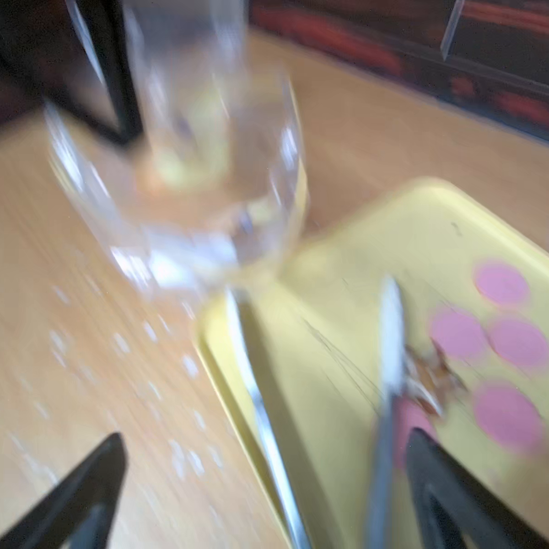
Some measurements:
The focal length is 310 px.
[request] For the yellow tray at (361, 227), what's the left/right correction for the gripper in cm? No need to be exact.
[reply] right 10
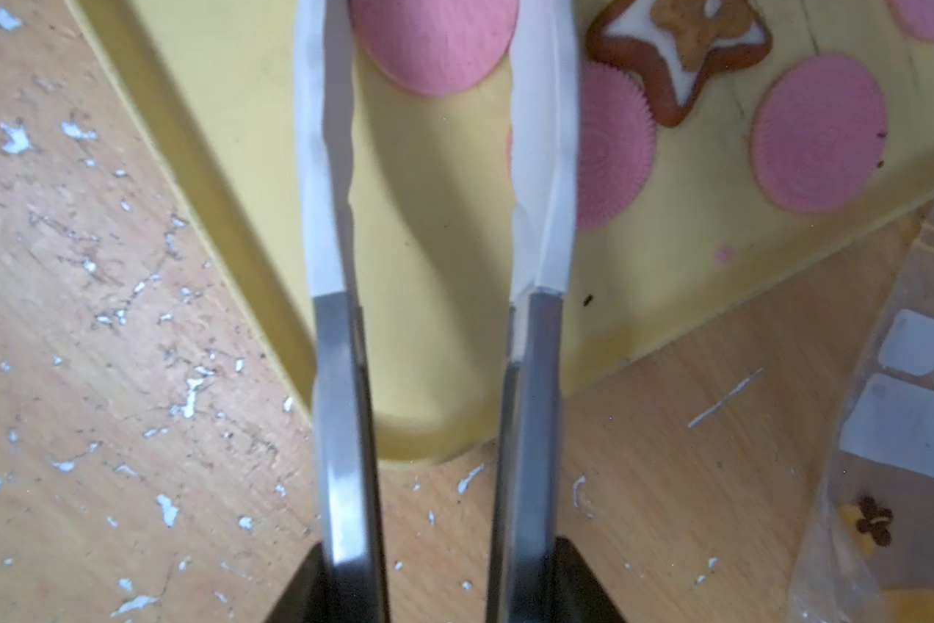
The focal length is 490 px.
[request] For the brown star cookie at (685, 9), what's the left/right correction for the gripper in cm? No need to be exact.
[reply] right 6
